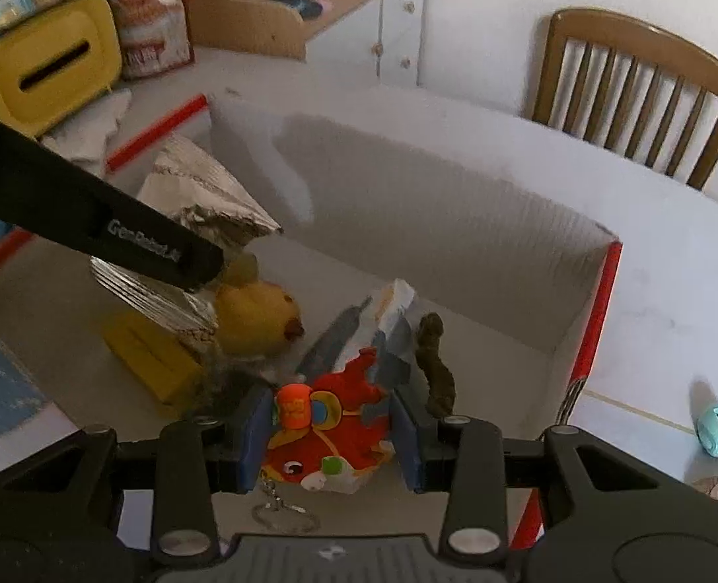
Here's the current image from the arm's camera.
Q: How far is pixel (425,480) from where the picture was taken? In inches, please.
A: 3.7 inches
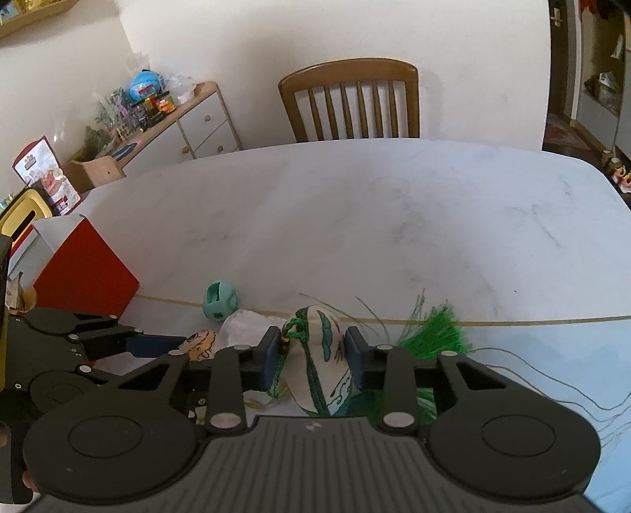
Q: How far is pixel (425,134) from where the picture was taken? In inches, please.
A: 38.7 inches
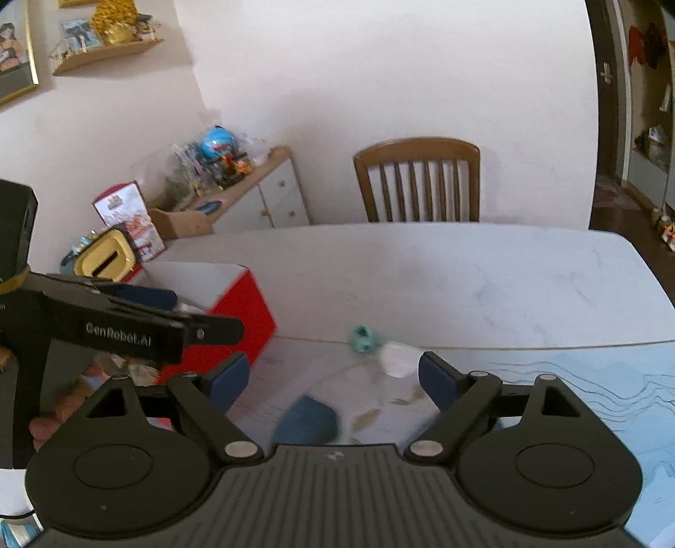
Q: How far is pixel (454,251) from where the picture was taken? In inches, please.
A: 19.5 inches
